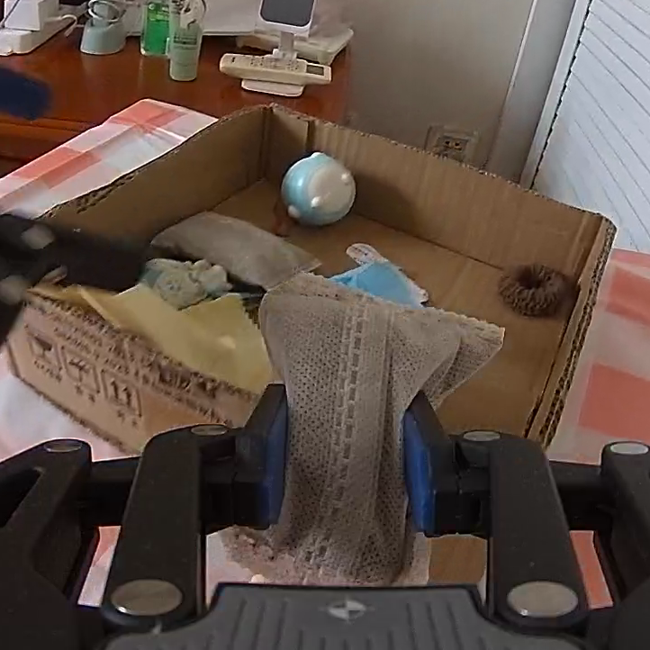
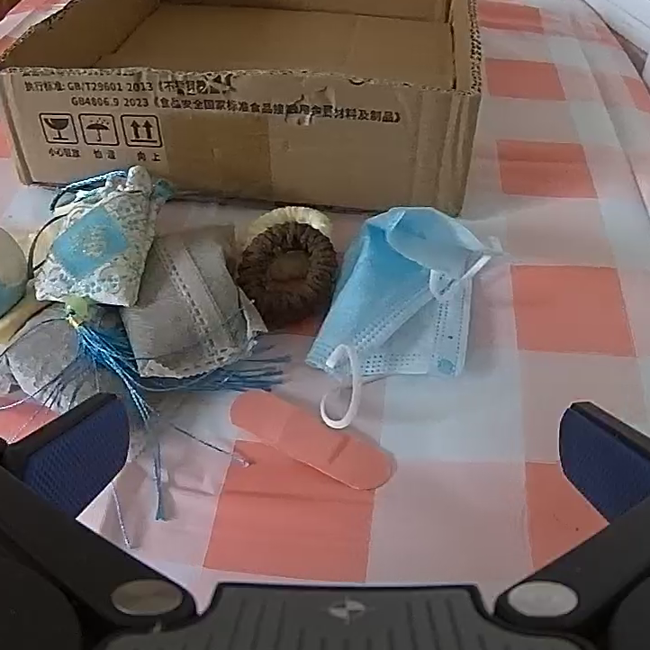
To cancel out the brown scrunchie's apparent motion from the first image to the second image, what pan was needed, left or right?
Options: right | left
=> left
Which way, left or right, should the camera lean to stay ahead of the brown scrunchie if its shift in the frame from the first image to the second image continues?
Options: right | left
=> left
